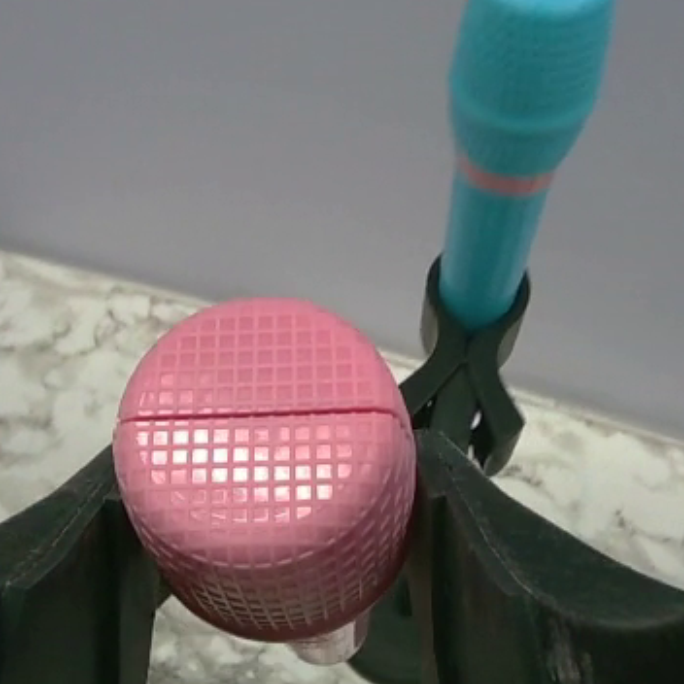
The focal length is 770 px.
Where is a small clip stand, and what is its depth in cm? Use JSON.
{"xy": [457, 397], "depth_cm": 30.1}
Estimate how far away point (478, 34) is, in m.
0.21
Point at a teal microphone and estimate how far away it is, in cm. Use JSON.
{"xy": [535, 28], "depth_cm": 19.6}
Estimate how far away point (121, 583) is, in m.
0.10
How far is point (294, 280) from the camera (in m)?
0.69
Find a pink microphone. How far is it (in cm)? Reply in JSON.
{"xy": [267, 455], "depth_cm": 8.9}
